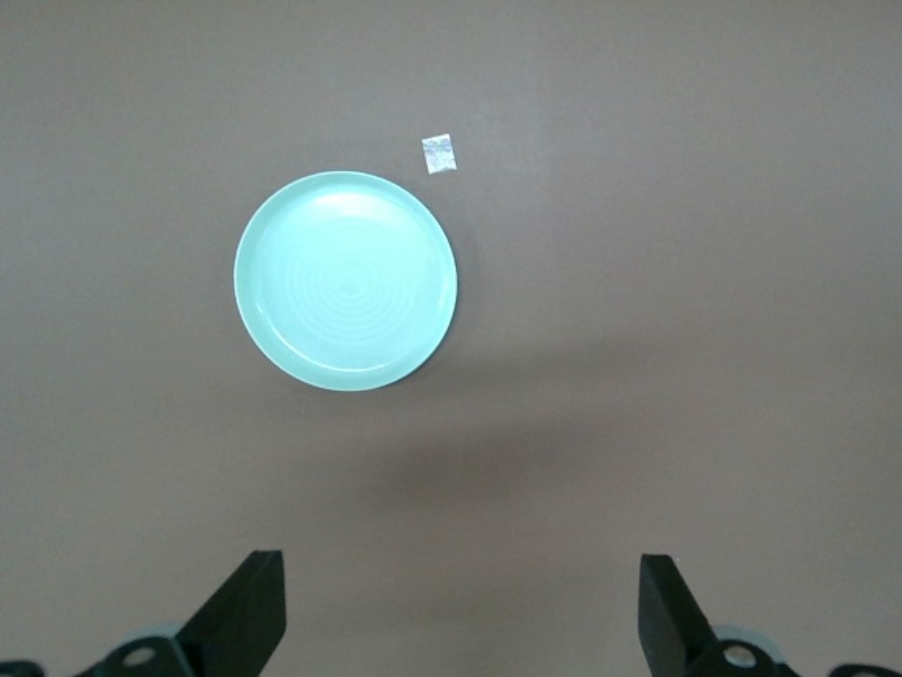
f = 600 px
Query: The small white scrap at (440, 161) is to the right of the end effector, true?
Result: no
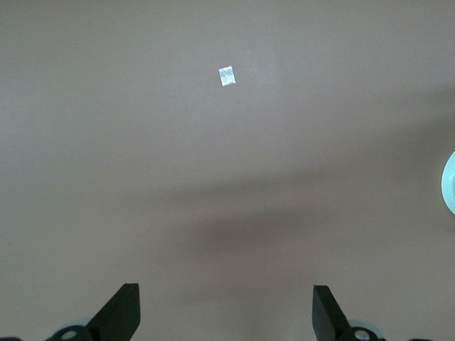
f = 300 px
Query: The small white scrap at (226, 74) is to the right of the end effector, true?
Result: no
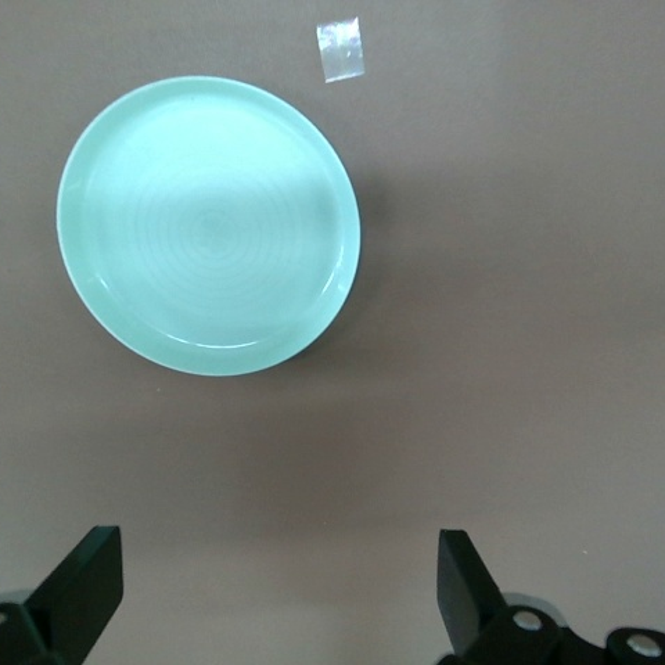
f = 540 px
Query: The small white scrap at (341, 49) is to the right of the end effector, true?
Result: yes
